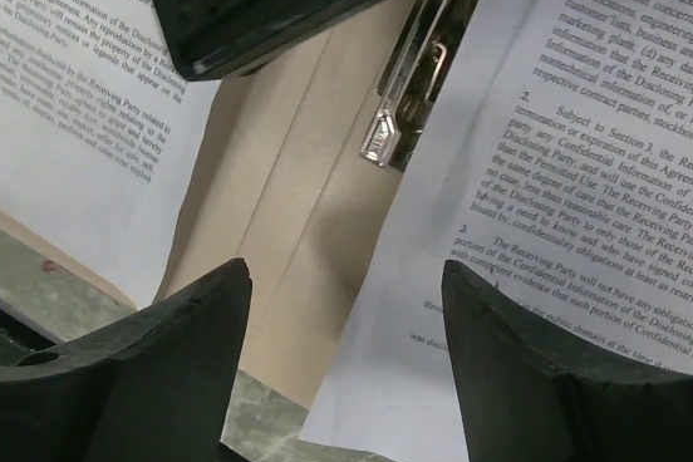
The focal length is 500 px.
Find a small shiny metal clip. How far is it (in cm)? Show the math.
Pixel: (419, 63)
Opposite edges: (398, 41), (449, 62)
Size in the image = √((449 - 398)² + (62 - 41)²) = 55 px
Actual size ≈ 1.8 cm
Depth = focal length × actual size / size in the image = 500 × 1.8 / 55 = 16.4 cm
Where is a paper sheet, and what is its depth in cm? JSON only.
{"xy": [77, 133], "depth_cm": 19.7}
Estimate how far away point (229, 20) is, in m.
0.077
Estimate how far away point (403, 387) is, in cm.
19.0
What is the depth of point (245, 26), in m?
0.076
